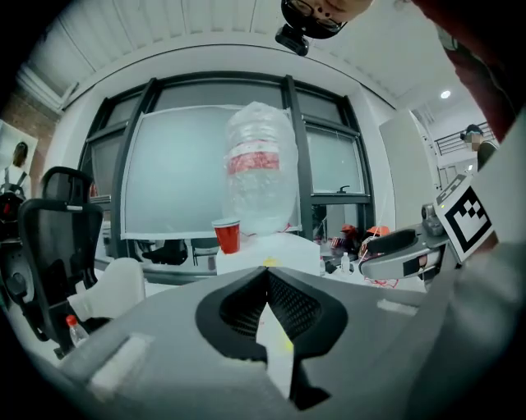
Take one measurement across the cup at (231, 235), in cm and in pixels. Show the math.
Real span ≈ 5.6 cm
Edges: (217, 237), (240, 235)
Apparent span = √((240 − 217)² + (237 − 235)²) = 23 px
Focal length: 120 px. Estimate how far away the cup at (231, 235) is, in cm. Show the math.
Depth = focal length × real span / apparent span = 120 × 5.6 / 23 = 29.2 cm
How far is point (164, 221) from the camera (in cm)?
86.4
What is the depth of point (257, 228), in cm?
38.1
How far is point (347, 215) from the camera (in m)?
1.54
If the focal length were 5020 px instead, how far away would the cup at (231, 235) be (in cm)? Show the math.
Depth = focal length × real span / apparent span = 5020 × 5.6 / 23 = 1222.3 cm
